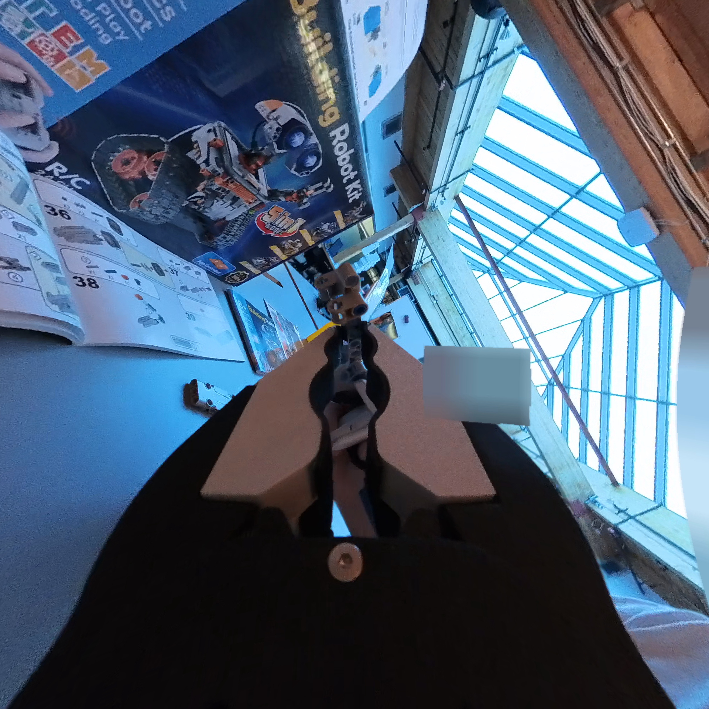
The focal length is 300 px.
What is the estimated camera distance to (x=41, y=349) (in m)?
0.149

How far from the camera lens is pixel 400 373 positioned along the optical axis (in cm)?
10.0

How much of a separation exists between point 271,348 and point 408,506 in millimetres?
400

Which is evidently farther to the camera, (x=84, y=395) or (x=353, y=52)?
(x=353, y=52)

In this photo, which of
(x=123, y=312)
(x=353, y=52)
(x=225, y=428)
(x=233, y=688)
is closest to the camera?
(x=233, y=688)

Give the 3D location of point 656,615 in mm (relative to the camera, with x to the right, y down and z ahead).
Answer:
(314, 272, 310)

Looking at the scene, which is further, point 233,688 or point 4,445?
point 4,445

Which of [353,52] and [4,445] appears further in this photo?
[353,52]

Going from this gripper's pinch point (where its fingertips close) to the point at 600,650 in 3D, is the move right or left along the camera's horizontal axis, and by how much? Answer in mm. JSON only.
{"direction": "right", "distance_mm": 37}

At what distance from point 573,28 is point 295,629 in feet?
11.231

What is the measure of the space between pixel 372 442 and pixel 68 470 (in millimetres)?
151

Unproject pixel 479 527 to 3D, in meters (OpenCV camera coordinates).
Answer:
(0.025, 0.034, 0.058)

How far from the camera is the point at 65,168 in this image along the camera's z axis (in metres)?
0.195

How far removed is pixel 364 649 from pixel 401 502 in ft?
0.101

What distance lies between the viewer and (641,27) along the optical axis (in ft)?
6.596

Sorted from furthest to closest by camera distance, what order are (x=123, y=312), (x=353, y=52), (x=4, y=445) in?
(x=353, y=52) > (x=123, y=312) > (x=4, y=445)

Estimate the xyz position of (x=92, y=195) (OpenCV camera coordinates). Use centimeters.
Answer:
(-19.3, -11.7, 22.0)

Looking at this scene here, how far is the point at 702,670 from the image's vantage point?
253 mm

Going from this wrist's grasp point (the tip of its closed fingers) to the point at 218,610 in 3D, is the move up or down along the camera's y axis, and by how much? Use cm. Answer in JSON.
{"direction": "down", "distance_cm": 5.3}

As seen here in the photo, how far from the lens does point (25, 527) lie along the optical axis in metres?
0.113

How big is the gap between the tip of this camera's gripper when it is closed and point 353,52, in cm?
39.1

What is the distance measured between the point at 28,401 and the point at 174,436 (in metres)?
0.079

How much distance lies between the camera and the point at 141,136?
197 millimetres

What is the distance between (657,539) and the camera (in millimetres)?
4504

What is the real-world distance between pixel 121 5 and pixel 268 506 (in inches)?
9.15

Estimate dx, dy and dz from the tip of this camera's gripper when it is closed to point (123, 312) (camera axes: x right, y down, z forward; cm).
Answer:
(-15.4, -1.4, 4.6)

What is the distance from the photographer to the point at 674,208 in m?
1.992
